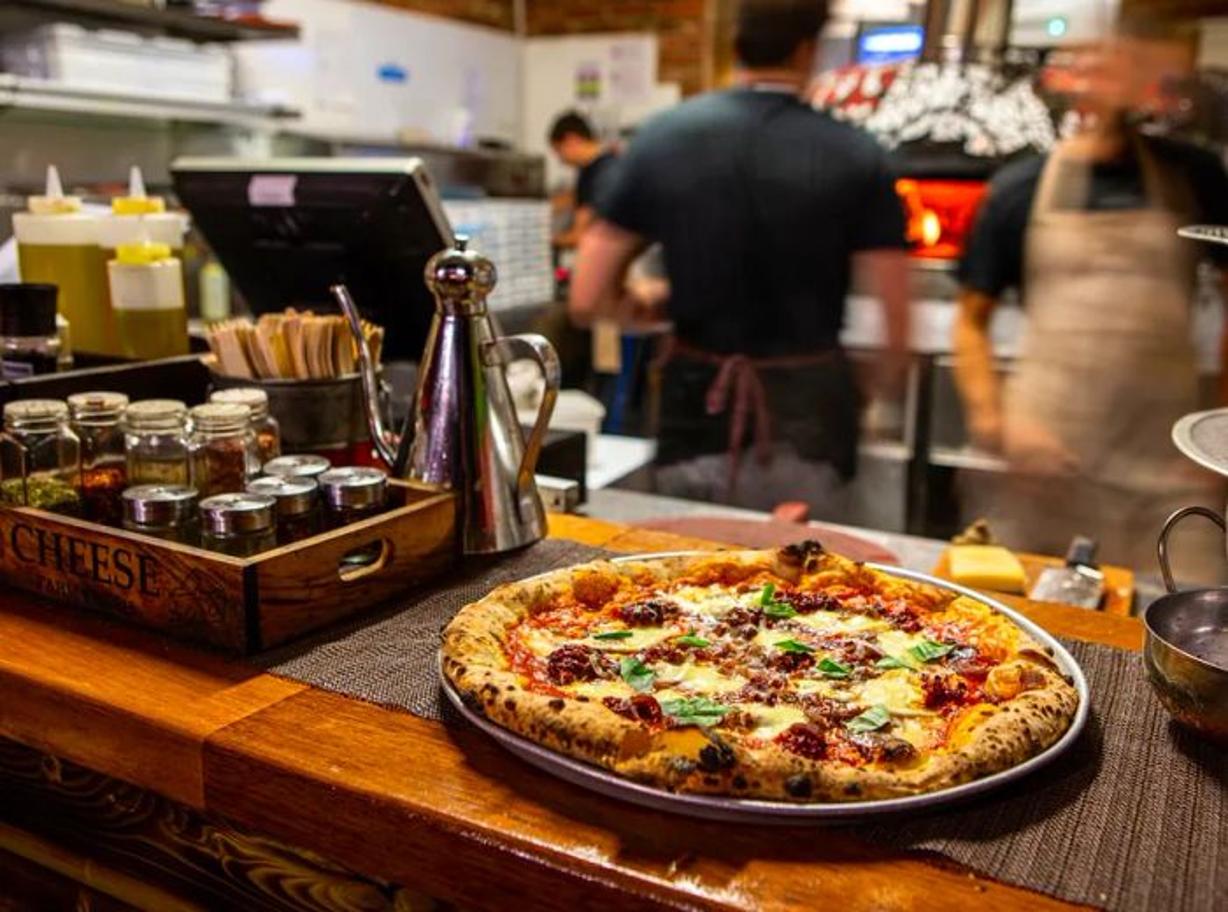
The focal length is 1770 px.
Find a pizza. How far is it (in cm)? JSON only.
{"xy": [758, 674], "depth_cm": 95.1}
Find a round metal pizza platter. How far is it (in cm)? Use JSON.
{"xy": [799, 811], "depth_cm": 80.8}
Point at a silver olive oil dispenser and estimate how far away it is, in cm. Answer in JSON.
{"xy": [469, 407], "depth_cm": 113.7}
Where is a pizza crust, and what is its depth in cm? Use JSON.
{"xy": [711, 748], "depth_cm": 82.3}
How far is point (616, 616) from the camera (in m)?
1.04
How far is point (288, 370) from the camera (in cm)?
124.4
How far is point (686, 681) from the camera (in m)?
0.95
